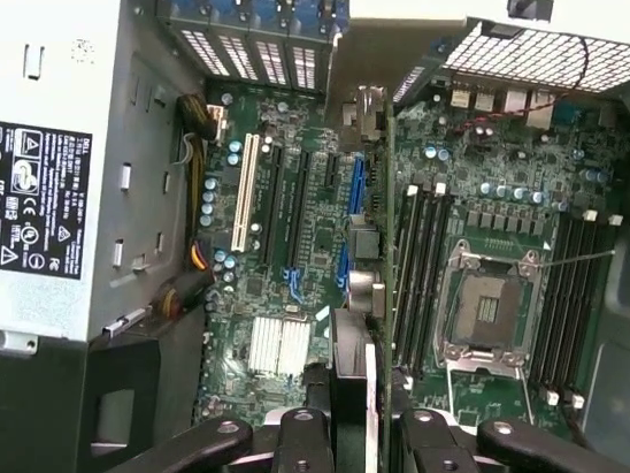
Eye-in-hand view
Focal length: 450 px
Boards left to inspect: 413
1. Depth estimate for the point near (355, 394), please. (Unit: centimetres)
11.6 centimetres.
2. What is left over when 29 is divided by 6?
The remainder is 5, since 6 times 4 is 24.
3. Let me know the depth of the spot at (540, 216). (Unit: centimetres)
34.5 centimetres.
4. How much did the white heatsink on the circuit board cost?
I can't tell its price from a photo.
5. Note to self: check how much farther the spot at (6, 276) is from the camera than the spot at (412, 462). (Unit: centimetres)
11.2 centimetres.
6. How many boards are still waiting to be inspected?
413 boards
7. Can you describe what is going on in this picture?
The view looks down into an open desktop computer case, with a green circuit board, long dark slots and a silver-framed processor socket. Dark gripper fingers reach in from the bottom edge around a circuit board standing on edge in the middle. A metal box with a black label sits on the left, with bundled cables beside it.
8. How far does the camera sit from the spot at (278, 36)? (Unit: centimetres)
23.3 centimetres.
